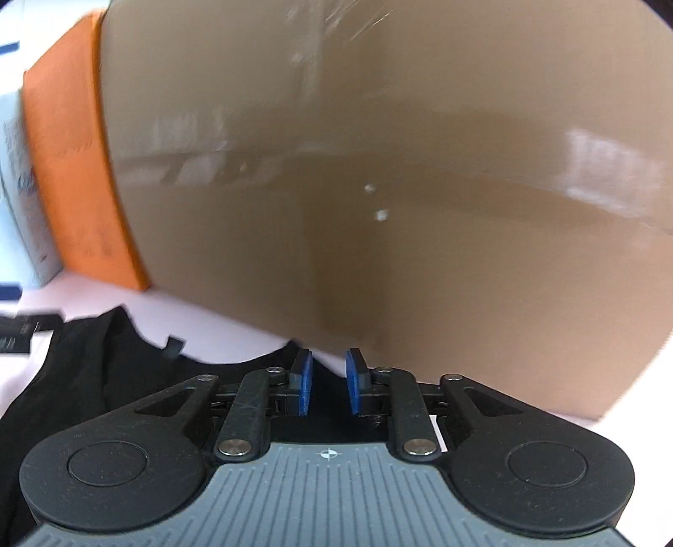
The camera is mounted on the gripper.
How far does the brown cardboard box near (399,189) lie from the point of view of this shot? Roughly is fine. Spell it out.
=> Five inches.
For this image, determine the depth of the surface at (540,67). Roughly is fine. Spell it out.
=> Three inches.
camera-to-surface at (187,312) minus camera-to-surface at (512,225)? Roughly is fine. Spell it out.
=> Five inches.
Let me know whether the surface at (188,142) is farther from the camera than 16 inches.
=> Nope.
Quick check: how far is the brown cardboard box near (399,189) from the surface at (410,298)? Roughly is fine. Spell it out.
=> Two inches.
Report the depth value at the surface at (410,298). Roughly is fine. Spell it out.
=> Six inches.
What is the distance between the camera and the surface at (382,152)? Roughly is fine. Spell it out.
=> Five inches.
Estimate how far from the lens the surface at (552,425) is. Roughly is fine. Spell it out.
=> Two inches.
